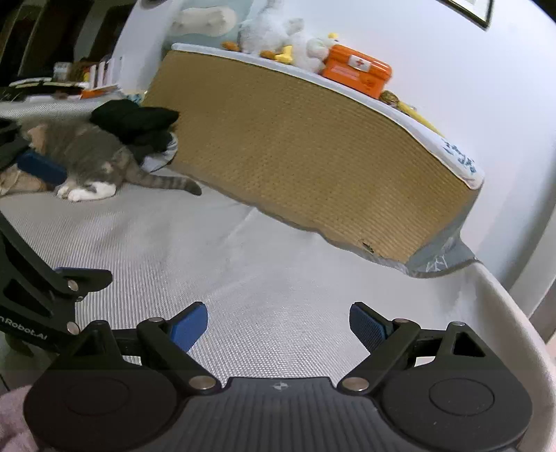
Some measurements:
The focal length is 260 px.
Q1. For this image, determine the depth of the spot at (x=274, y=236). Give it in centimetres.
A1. about 60.8 centimetres

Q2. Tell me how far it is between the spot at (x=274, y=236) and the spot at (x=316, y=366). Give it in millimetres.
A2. about 339 millimetres

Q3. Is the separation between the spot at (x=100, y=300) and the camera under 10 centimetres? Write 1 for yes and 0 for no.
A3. 0

